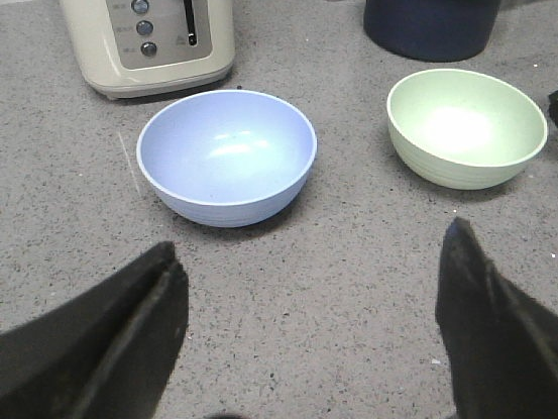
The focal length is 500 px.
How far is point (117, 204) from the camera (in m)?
0.401
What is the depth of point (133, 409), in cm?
8.8
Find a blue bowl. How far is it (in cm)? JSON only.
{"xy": [225, 156], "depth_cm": 42.9}
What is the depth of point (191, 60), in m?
0.476
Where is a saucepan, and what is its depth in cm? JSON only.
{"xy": [431, 0], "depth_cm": 53.3}
